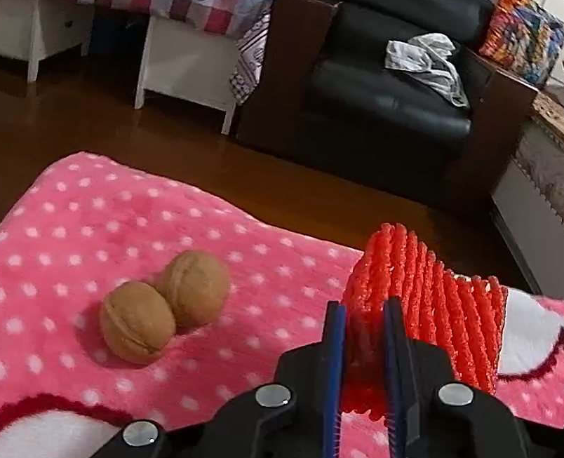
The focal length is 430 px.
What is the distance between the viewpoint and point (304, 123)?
1361mm

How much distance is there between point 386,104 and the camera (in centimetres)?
127.5

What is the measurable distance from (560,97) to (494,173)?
561mm

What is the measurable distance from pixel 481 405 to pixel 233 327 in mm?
151

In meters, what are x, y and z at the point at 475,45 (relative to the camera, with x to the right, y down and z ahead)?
(0.782, -0.761, 1.539)

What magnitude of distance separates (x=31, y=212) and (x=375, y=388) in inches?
7.67

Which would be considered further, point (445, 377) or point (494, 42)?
point (494, 42)

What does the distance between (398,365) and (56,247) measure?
18.2 centimetres

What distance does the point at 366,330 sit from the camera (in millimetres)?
127

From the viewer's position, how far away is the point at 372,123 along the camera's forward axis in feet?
4.272

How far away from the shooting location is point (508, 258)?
1.301 metres

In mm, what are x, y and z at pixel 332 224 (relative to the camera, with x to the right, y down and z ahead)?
(146, -12, 1235)

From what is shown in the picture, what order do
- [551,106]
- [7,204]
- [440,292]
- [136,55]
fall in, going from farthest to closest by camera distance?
[136,55], [551,106], [7,204], [440,292]

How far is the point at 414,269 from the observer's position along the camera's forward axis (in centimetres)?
15.4

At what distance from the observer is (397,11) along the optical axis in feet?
5.040

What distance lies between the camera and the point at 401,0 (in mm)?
1526

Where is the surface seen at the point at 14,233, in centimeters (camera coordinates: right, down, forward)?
(-13.9, 0.5, 19.2)

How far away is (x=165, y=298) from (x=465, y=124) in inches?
51.78

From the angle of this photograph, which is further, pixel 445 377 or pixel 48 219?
pixel 48 219

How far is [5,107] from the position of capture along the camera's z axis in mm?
1278

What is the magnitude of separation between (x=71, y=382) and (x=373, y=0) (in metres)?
1.753

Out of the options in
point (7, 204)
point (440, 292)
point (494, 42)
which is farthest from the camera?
point (494, 42)

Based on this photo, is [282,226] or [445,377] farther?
[282,226]
